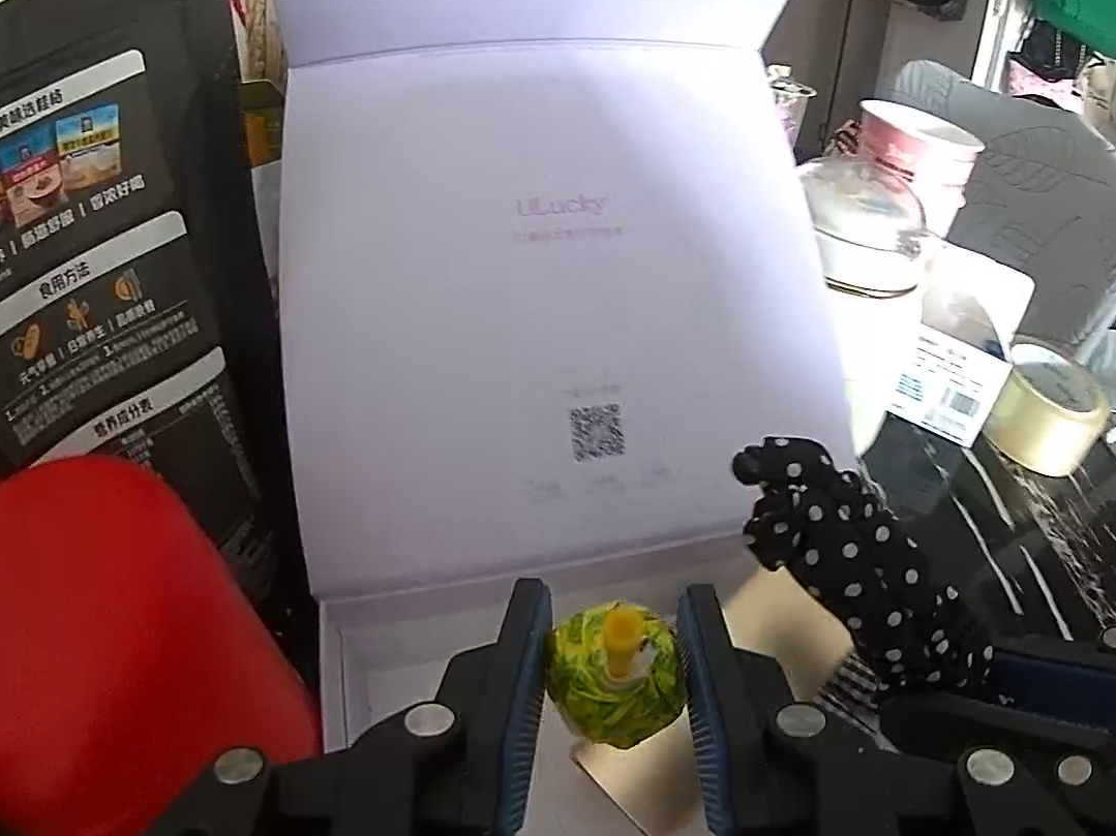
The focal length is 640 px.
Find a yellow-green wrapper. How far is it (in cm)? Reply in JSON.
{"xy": [607, 709], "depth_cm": 9.9}
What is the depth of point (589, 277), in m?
0.236
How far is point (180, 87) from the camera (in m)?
0.135
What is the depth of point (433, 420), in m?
0.218
